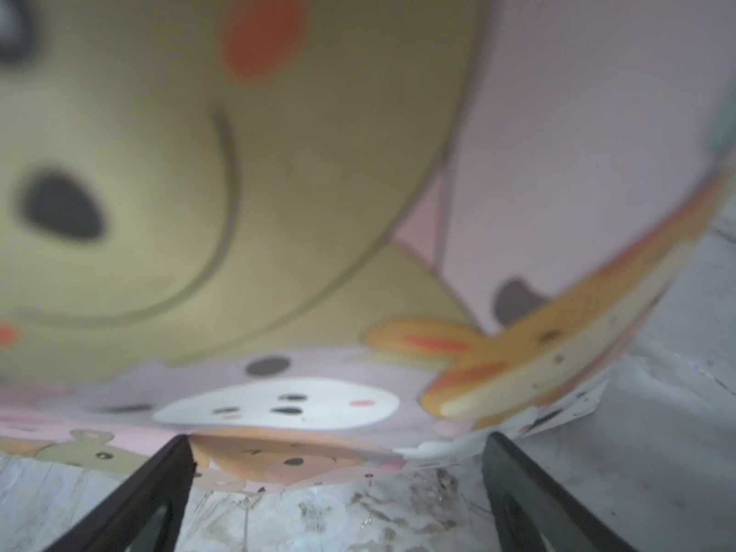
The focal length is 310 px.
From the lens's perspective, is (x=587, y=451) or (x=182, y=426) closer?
(x=182, y=426)

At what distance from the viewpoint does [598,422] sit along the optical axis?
5.91 inches

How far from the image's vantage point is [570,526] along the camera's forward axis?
0.07 metres

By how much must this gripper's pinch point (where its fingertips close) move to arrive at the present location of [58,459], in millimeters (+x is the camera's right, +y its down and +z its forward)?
(-101, 12, 7)

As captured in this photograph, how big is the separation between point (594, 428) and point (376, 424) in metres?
0.12

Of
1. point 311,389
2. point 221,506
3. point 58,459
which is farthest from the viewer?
point 221,506

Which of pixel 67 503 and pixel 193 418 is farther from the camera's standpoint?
pixel 67 503

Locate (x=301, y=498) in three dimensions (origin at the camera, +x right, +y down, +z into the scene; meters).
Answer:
(-0.039, 0.120, 0.175)

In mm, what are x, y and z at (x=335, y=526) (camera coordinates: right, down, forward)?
(-18, 123, 161)

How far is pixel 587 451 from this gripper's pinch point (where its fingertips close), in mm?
119

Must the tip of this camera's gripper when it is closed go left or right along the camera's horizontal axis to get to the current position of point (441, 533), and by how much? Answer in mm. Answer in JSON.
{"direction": "right", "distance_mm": 43}

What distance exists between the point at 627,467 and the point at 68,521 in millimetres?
380

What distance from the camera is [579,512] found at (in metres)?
0.07

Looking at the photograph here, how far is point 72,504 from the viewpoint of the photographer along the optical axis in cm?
23.9

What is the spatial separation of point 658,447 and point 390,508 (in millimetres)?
117

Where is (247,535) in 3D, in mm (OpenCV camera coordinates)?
(-71, 141, 174)

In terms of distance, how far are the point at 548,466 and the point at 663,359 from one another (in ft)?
0.23

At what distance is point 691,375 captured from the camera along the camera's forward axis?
0.488 feet

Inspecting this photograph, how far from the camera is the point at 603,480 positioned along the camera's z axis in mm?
138

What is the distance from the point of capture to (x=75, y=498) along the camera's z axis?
24.1 cm

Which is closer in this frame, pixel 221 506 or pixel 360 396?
pixel 360 396

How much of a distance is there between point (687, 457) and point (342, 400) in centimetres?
14.6

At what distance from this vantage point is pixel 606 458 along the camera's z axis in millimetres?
142

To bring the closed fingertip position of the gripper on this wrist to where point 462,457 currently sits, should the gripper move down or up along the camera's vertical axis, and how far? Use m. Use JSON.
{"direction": "down", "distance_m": 0.019}

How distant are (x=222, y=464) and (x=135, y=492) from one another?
0.05m

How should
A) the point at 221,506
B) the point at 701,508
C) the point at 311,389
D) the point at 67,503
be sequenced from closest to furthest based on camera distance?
the point at 311,389
the point at 701,508
the point at 221,506
the point at 67,503

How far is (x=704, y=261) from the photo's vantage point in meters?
0.17
